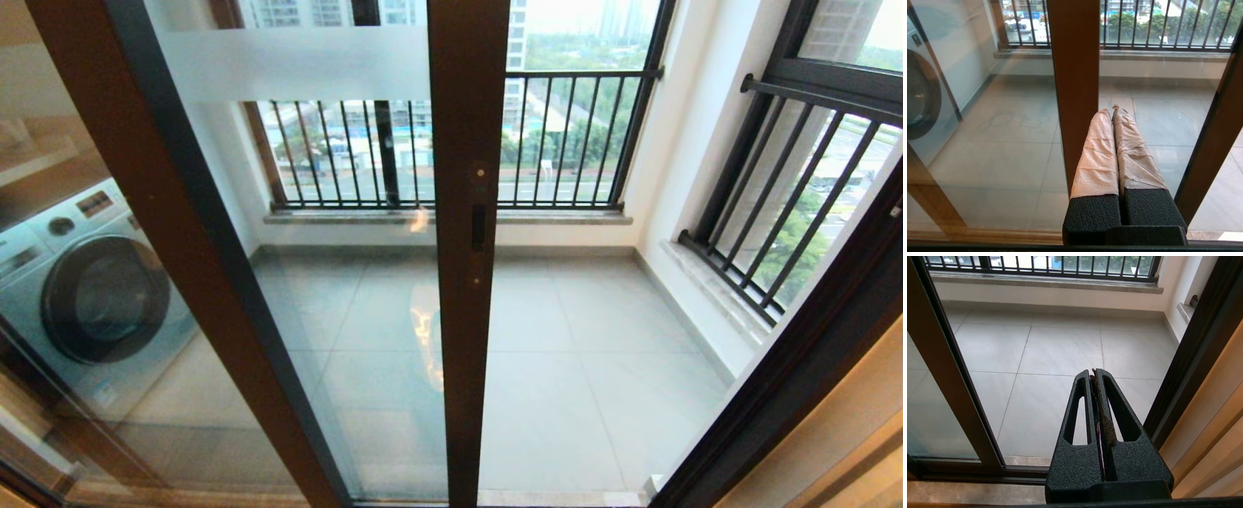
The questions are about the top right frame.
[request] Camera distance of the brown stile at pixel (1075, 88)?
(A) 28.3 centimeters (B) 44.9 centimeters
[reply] B
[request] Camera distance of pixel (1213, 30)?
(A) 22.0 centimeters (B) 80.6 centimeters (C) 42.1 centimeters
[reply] C
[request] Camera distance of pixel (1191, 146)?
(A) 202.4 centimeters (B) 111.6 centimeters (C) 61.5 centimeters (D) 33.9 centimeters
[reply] C
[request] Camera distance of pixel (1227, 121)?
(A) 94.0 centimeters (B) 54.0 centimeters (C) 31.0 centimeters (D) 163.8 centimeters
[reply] B
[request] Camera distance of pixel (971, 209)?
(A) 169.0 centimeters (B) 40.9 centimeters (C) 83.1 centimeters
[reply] C
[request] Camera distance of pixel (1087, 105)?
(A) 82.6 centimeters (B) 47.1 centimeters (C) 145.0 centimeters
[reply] B
